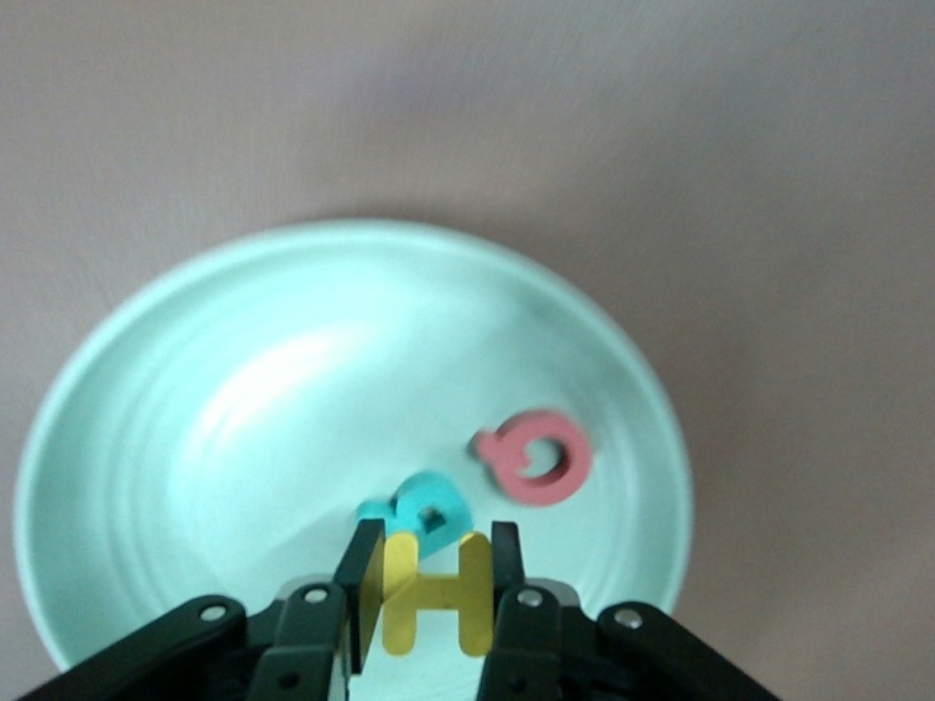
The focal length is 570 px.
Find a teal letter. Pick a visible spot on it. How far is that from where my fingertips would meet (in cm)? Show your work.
Where the fingertips would meet: at (436, 570), depth ≈ 16.4 cm
Teal letter: at (427, 508), depth ≈ 19.1 cm
Ahead = object depth - fingertip depth = 19.1 - 16.4 = 2.7 cm
Right of the fingertips ≈ -0.5 cm
Down from the fingertips ≈ -1.1 cm
Straight-line distance = √(ahead² + right² + down²) = √(2.7² + (-0.5)² + (-1.1)²) = 3.0 cm
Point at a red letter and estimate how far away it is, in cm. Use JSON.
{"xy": [535, 457], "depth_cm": 19.3}
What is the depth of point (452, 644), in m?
0.210
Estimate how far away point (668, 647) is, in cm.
10.1
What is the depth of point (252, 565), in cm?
19.6
